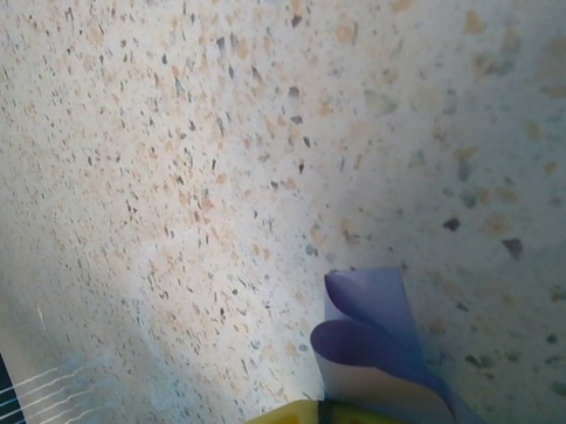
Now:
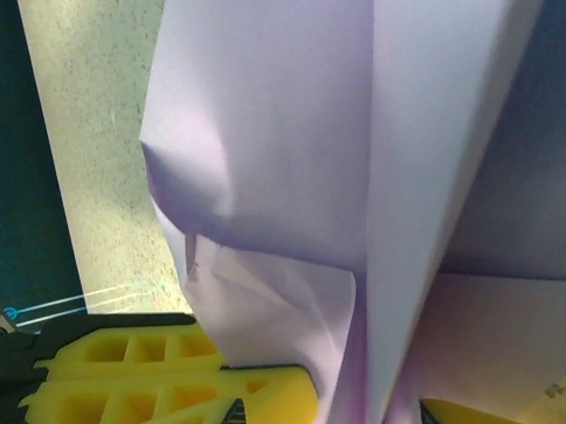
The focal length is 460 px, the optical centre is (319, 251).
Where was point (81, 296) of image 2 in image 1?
[11, 387]
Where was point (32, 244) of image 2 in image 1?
out of view
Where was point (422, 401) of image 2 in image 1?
on the gripper
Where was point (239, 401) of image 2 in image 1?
on the gripper
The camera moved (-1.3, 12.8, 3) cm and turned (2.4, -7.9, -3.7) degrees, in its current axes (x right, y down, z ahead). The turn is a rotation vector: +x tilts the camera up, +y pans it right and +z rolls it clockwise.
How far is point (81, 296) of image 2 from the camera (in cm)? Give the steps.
In image 1: (11, 387)
Lens distortion: small
Without the rotation = (11, 387) rotated by (-2.4, 7.9, 3.7) degrees = (85, 380)
Parallax in y = 380 - 296 = 84 px
Pixels from centre = 380 - 251 = 129 px
Depth = (focal length * move down - pixels from centre * move ahead) / parallax = (460 * 12.8 - 129 * 3) / 84 = (5888 - 387) / 84 = 5501 / 84 = 65.5 cm
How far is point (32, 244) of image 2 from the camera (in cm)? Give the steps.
In image 1: out of view, so can't triangulate
Estimated depth ~ 60.8 cm
